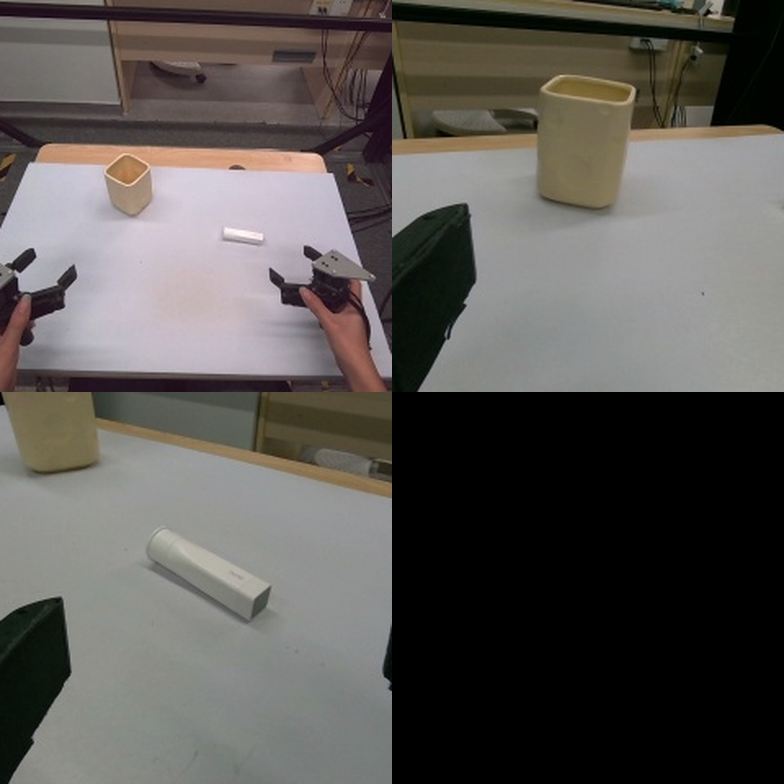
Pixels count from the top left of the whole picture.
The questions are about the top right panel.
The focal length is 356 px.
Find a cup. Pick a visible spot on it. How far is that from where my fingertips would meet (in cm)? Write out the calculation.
Where the fingertips would meet: pixel (625, 219), depth ≈ 11.4 cm
Cup: pixel (585, 141), depth ≈ 30.9 cm
Ahead = object depth - fingertip depth = 30.9 - 11.4 = 19.5 cm
Right of the fingertips ≈ -1.8 cm
Down from the fingertips ≈ -5.5 cm
Straight-line distance = √(ahead² + right² + down²) = √(19.5² + (-1.8)² + (-5.5)²) = 20.3 cm
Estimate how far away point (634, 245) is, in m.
0.314
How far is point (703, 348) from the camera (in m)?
0.229
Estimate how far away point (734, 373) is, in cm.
21.7
